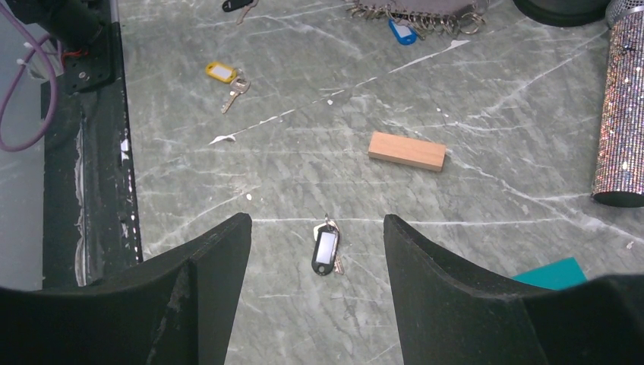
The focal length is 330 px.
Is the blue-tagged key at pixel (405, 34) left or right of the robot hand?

Right.

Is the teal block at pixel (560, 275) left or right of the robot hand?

Right.

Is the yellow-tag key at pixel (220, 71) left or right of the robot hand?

Left.

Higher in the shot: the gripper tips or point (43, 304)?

The gripper tips.

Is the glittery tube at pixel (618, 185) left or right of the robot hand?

Right.

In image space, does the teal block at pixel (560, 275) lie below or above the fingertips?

Below.

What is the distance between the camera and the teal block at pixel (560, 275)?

Roughly 27.3 cm.

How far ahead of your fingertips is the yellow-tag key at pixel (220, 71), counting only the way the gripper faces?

Roughly 30.2 cm.

